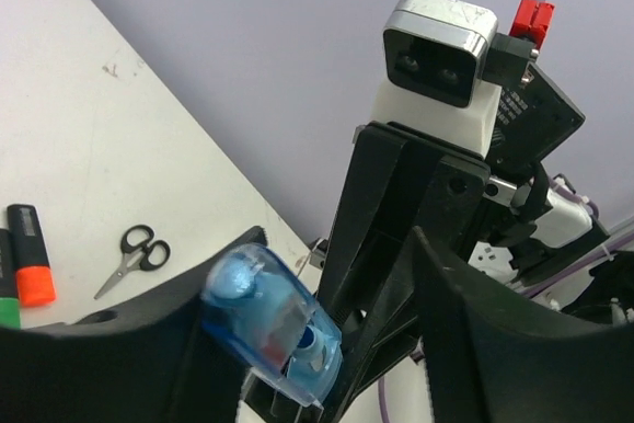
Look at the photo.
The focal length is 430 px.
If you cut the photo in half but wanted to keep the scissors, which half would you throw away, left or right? right
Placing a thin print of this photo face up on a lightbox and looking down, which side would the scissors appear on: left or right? left
